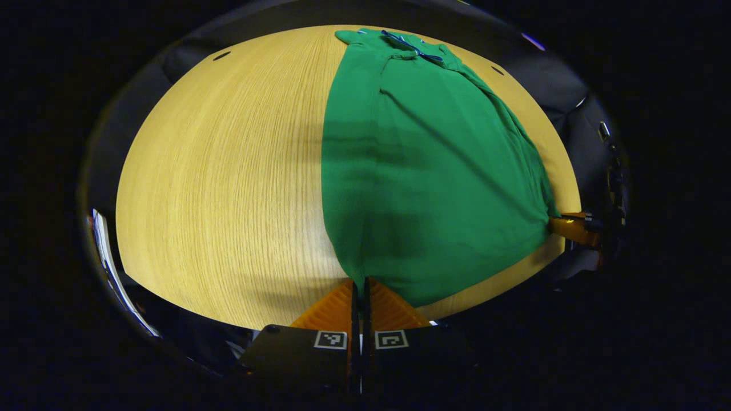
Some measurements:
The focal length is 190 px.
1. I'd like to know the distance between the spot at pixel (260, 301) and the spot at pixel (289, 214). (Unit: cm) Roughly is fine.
Approximately 9 cm
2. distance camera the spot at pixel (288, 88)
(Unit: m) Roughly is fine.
Approximately 0.16 m
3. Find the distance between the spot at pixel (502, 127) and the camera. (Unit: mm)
Approximately 195 mm
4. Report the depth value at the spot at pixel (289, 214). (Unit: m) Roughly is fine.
Approximately 0.14 m
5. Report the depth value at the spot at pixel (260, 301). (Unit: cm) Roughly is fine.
Approximately 12 cm
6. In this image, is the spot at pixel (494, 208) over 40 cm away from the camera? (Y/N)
N
